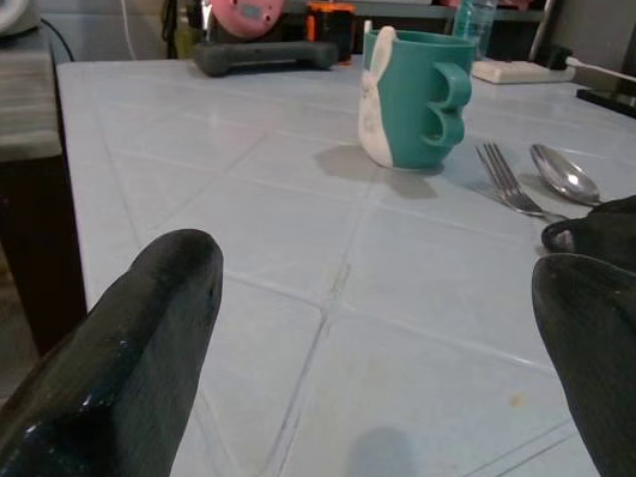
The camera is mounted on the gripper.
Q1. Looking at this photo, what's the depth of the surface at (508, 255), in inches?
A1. 10.7 inches.

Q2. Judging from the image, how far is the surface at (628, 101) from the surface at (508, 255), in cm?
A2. 52.1 centimeters.

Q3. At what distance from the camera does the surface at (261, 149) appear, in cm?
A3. 40.2 centimeters.

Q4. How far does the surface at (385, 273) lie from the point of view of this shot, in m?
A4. 0.249 meters.

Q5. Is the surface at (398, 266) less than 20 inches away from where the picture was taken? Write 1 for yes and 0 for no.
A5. 1

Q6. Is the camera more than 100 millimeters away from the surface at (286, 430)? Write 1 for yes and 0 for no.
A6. 1

